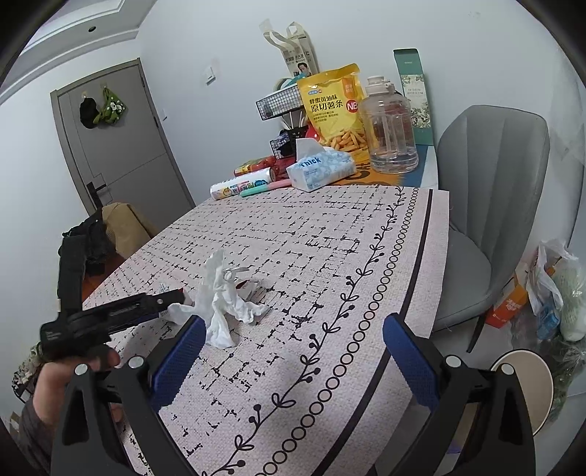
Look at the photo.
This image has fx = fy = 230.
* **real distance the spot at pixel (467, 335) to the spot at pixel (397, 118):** 91.3 centimetres.
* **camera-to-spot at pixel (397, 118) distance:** 38.2 centimetres.
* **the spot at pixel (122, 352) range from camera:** 22.4 centimetres.
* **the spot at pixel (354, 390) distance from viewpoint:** 13.8 centimetres.
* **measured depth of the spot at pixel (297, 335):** 19.5 centimetres.
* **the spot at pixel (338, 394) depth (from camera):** 13.9 centimetres.
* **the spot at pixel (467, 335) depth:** 71.9 centimetres.
